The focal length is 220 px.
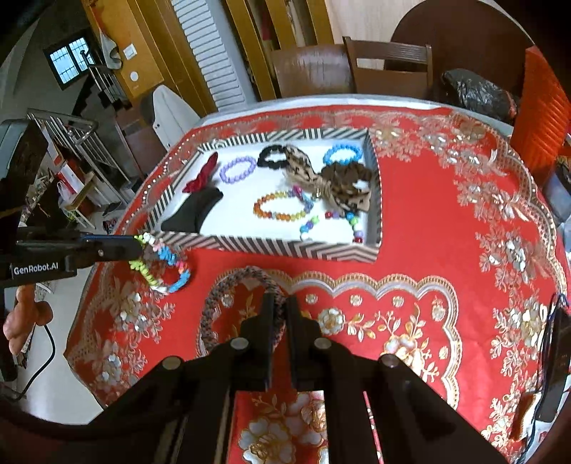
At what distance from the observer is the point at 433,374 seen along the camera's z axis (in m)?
0.135

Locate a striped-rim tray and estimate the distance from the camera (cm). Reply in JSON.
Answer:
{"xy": [285, 246], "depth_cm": 22.7}

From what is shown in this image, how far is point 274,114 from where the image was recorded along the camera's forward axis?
19.21 inches

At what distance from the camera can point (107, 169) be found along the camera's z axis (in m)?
1.752

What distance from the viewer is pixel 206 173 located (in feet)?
1.118

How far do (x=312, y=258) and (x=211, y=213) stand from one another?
0.171 metres

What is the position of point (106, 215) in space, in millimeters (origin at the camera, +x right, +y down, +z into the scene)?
(-2024, -338, 2030)

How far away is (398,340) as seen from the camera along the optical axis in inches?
6.54

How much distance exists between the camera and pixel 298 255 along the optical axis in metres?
0.236

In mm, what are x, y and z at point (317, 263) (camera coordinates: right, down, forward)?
(46, 21, 234)

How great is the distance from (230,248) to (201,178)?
0.132 metres

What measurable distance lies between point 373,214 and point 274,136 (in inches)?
9.10

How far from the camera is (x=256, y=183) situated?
0.333 meters

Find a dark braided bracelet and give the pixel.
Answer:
(228, 286)

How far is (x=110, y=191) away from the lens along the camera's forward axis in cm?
192.9

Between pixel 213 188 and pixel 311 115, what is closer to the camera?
pixel 213 188

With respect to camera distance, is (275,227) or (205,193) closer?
(275,227)

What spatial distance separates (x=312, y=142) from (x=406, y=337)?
326mm

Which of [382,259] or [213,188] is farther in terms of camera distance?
[213,188]
